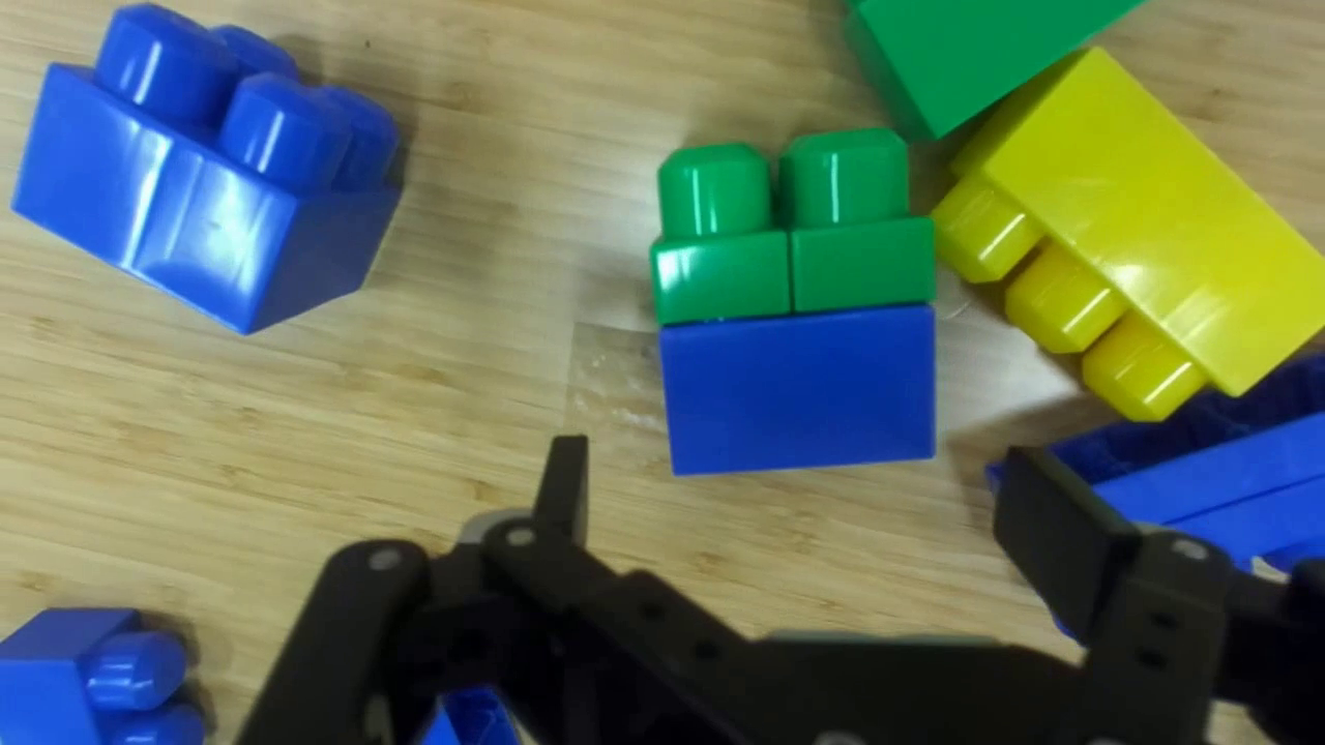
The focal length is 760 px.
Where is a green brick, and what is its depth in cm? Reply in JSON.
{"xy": [719, 255], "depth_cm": 17.9}
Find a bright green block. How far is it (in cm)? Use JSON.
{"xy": [862, 265], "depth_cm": 17.7}
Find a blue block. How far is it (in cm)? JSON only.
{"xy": [204, 169], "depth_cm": 18.2}
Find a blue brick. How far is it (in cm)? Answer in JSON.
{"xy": [94, 671], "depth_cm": 26.3}
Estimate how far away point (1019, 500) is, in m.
0.153
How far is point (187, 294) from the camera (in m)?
0.193
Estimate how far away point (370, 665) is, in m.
0.087
